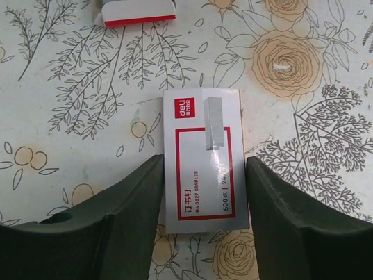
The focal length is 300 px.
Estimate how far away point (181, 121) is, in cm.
14.6
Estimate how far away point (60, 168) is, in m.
0.15
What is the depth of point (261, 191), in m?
0.11
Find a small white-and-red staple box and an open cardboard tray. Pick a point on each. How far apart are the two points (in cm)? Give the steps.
Small white-and-red staple box: at (202, 162), depth ≈ 14.2 cm
Open cardboard tray: at (131, 14), depth ≈ 15.6 cm
Difference across the image ≈ 8.4 cm
Depth difference = 15.6 − 14.2 = 1.4 cm
Straight-line distance = √(difference across the image² + depth difference²) = √(8.4² + 1.4²) = 8.5 cm
